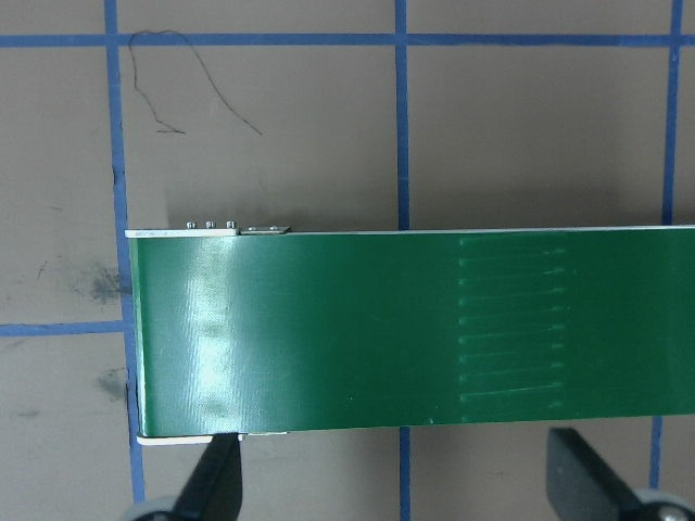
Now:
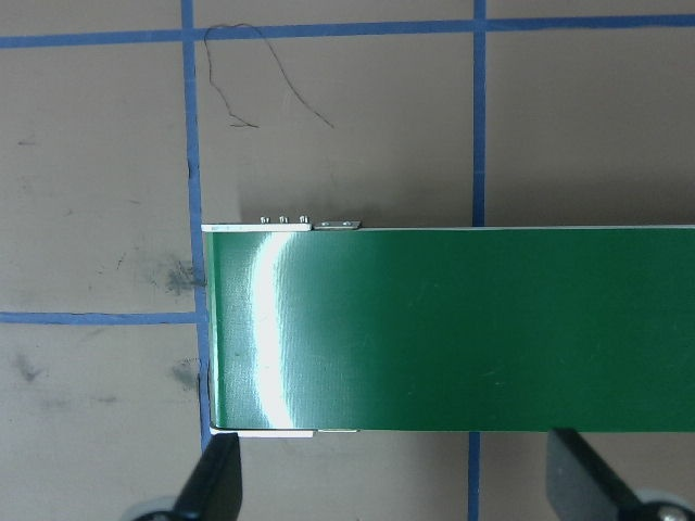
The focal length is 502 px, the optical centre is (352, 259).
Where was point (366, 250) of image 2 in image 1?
[293, 254]
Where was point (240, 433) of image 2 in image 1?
[172, 441]
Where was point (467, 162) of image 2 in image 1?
[392, 169]
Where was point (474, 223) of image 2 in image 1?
[399, 227]
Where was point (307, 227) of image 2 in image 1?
[234, 232]
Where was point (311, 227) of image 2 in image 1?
[237, 232]
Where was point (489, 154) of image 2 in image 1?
[412, 162]
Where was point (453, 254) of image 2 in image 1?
[377, 257]
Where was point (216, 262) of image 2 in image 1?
[141, 268]
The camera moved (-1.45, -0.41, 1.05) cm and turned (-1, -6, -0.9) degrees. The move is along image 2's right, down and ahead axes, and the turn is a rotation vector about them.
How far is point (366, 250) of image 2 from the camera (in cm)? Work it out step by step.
Match in image 1: (293, 254)
Lens distortion: small
Corrected for the turn = (293, 254) rotated by (1, 6, 0.9) degrees = (346, 245)
Shift in x = 346 - 366 = -20 px
Pixels from centre = 346 - 352 = -6 px
Depth = (focal length * move right - pixels from centre * move ahead) / shift = (502 * (-1.45) - (-6) * 1.05) / (-20) = (-727.9 - (-6.3)) / (-20) = -721.6 / (-20) = 36.1 cm
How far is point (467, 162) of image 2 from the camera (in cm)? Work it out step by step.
Match in image 1: (392, 169)
Lens distortion: small
Corrected for the turn = (392, 169) rotated by (1, 6, 0.9) degrees = (447, 160)
Shift in x = 447 - 467 = -20 px
Pixels from centre = 447 - 352 = 95 px
Depth = (focal length * move right - pixels from centre * move ahead) / shift = (502 * (-1.45) - 95 * 1.05) / (-20) = (-727.9 - 99.75) / (-20) = -827.65 / (-20) = 41.4 cm
